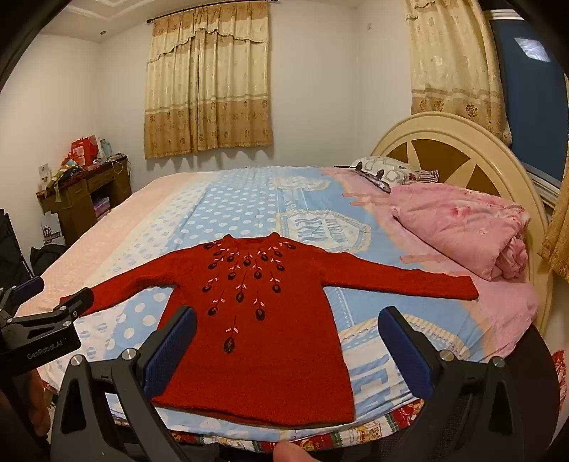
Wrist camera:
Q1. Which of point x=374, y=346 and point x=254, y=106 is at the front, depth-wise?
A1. Point x=374, y=346.

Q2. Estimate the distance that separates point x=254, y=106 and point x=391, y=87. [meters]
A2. 1.4 m.

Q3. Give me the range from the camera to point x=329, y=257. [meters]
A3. 0.6 m.

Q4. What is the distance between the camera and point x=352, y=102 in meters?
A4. 2.0 m.

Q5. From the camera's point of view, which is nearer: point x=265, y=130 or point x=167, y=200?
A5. Point x=167, y=200.

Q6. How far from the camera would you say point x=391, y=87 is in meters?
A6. 1.3 m.

